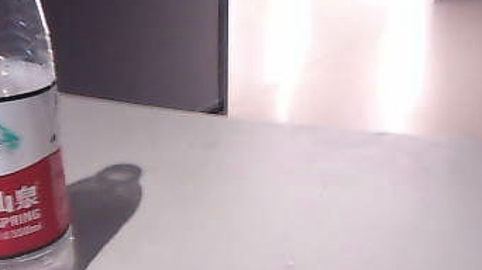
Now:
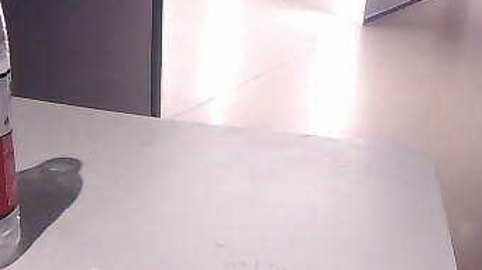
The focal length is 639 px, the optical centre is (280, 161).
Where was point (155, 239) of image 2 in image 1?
[219, 259]
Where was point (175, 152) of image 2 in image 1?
[240, 155]
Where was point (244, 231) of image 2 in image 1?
[316, 248]
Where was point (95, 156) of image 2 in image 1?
[155, 162]
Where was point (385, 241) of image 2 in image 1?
[478, 260]
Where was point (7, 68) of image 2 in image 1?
[52, 79]
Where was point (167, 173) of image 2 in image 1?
[231, 180]
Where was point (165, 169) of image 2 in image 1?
[230, 175]
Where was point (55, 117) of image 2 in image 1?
[116, 117]
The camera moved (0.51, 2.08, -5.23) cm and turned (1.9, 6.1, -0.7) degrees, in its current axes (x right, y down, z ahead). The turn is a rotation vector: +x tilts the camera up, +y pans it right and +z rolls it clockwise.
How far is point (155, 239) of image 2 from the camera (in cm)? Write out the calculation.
Same point in image 1: (219, 259)
Lens distortion: small
With the camera's turn undone = (219, 259) rotated by (-1.9, -6.1, 0.7) degrees = (147, 281)
Parallax in y = 281 - 239 = 42 px
Pixels from centre = 281 - 161 = 120 px
Depth = (focal length × move down - pixels from centre × move ahead) / parallax = (639 × 2.08 - 120 × (-5.23)) / 42 = (1329.12 - (-627.6)) / 42 = 1956.72 / 42 = 46.6 cm
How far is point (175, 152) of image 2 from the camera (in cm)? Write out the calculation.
Same point in image 1: (240, 155)
Lens distortion: small
With the camera's turn undone = (240, 155) rotated by (-1.9, -6.1, 0.7) degrees = (171, 175)
Parallax in y = 175 - 152 = 23 px
Pixels from centre = 175 - 161 = 14 px
Depth = (focal length × move down - pixels from centre × move ahead) / parallax = (639 × 2.08 - 14 × (-5.23)) / 23 = (1329.12 - (-73.22)) / 23 = 1402.34 / 23 = 61.0 cm
